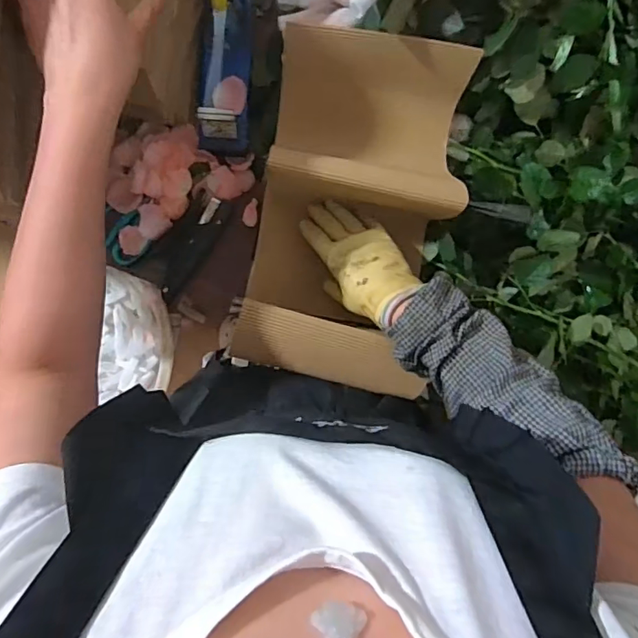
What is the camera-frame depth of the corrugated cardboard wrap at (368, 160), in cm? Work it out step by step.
Opposite edges: (385, 32), (326, 379)
Actual span across the line of sight ≈ 41.4 cm
Apparent span = √((385 − 326)² + (379 − 32)²) = 352 px
Focal length ≈ 510 px
Depth = focal length × actual span / apparent span = 510 × 41.4 / 352 = 60.0 cm
